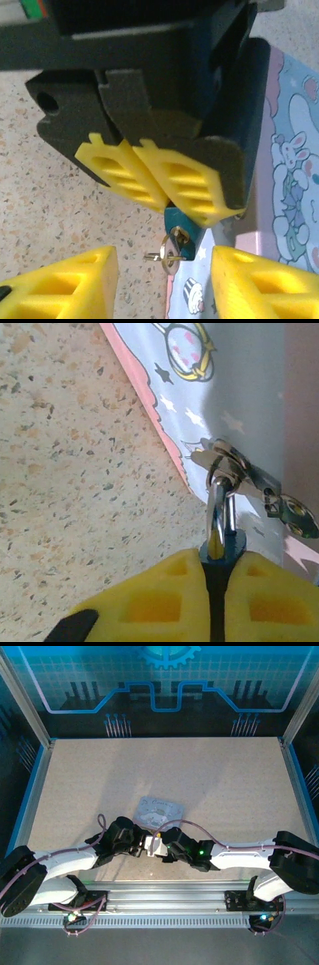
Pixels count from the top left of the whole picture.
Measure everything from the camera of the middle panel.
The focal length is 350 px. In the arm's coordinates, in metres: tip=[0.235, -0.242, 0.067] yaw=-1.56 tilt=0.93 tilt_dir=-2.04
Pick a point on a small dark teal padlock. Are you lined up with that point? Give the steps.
Small dark teal padlock: pixel (222, 549)
Where the gripper would land, going straight down: (87, 463)
Offset right in the image ≈ 0.003 m
Offset up in the image ≈ 0.010 m (as if seen from straight overhead; perspective puts the point's pixel below the landing spot)
Image right, in the arm's axes = (cos(yaw), sin(yaw)) = (cos(-1.56), sin(-1.56)) = (0.011, -1.000)
Image up, in the arm's axes = (-sin(yaw), cos(yaw)) = (1.000, 0.011)
Move = offset right · image right + offset up · image up = 0.003 · (0.011, -1.000) + 0.010 · (1.000, 0.011) = (0.010, -0.003) m
New position = tip + move = (0.235, -0.242) + (0.010, -0.003) = (0.245, -0.245) m
Distance to move = √(0.010² + (-0.003)²) = 0.010 m
Lined up (within 0.02 m)? 0.010 < 0.02, so yes
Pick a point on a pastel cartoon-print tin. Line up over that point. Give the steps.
Pastel cartoon-print tin: pixel (222, 334)
Where the gripper would land, going straight down: (87, 463)
Offset right in the image ≈ 0.017 m
Offset up in the image ≈ 0.059 m
Image right, in the arm's axes = (cos(yaw), sin(yaw)) = (cos(-1.56), sin(-1.56)) = (0.011, -1.000)
Image up, in the arm's axes = (-sin(yaw), cos(yaw)) = (1.000, 0.011)
Move = offset right · image right + offset up · image up = 0.017 · (0.011, -1.000) + 0.059 · (1.000, 0.011) = (0.059, -0.016) m
New position = tip + move = (0.235, -0.242) + (0.059, -0.016) = (0.294, -0.258) m
Distance to move = √(0.059² + (-0.016)²) = 0.061 m
Lined up before the move (within 0.02 m)? 0.061 ≥ 0.02, so no
